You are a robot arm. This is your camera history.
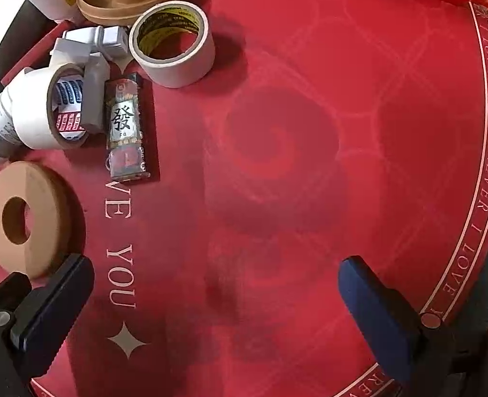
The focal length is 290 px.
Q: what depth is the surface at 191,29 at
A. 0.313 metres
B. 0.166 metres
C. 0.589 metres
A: B. 0.166 metres
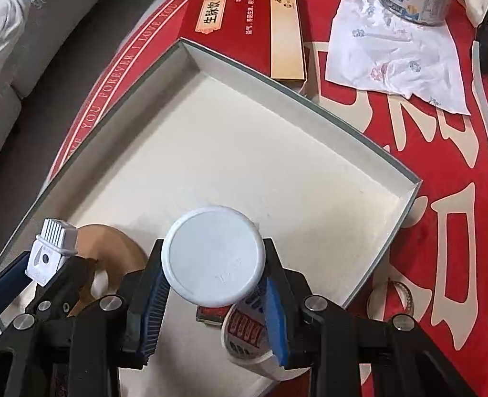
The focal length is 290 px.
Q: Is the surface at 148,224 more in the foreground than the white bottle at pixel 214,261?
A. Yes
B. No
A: B. No
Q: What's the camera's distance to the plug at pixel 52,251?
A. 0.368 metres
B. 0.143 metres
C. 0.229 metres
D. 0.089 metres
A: B. 0.143 metres
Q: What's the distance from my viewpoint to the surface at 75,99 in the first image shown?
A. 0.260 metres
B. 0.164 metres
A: B. 0.164 metres
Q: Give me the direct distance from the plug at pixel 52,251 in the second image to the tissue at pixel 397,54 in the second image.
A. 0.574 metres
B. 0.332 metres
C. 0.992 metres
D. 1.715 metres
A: B. 0.332 metres
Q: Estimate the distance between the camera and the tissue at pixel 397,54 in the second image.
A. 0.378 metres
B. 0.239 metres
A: B. 0.239 metres
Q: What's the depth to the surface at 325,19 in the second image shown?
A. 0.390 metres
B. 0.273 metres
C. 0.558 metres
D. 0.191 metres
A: B. 0.273 metres
